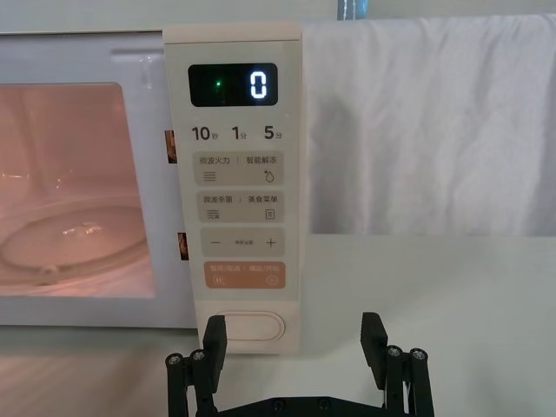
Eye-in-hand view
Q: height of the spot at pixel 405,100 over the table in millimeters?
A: Measured up from the table, the spot at pixel 405,100 is at 183 mm.
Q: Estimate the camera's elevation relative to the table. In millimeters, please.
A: The lens's height over the table is 226 mm.
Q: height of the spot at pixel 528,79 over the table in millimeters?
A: Measured up from the table, the spot at pixel 528,79 is at 215 mm.
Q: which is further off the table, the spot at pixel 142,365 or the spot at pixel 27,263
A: The one that's higher is the spot at pixel 27,263.
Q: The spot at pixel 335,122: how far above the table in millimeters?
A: The spot at pixel 335,122 is 149 mm above the table.
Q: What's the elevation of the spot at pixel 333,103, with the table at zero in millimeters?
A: The spot at pixel 333,103 is 179 mm above the table.
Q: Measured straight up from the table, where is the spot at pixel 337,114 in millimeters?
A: Measured up from the table, the spot at pixel 337,114 is at 163 mm.
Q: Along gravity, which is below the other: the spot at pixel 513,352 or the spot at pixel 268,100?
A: The one that's lower is the spot at pixel 513,352.
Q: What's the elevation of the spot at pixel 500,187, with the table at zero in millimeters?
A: Measured up from the table, the spot at pixel 500,187 is at 51 mm.
